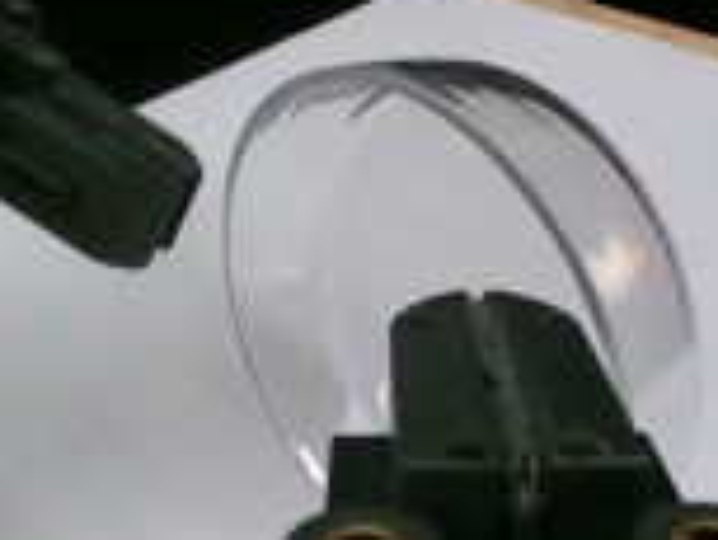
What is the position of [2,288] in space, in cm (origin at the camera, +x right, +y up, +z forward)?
(-14.6, -0.8, 42.3)

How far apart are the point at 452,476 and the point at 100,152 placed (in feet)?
0.484

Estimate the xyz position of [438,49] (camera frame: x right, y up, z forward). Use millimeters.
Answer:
(43, 117, 548)

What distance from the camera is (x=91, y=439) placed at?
1.129ft

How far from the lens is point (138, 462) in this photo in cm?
33.2

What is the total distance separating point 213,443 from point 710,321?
17.2cm

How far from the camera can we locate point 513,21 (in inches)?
22.24

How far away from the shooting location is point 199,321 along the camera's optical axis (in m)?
0.387

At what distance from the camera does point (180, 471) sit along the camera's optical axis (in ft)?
1.070

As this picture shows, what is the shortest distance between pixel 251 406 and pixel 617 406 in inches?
10.61

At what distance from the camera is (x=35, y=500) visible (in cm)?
32.6

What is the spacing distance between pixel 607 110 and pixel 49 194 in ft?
1.060

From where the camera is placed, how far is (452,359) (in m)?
0.095

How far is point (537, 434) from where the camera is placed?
0.080 meters

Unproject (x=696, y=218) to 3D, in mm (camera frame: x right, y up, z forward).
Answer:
(132, 20, 394)

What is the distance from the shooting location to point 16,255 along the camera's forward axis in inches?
17.38

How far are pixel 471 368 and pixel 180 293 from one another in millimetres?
318
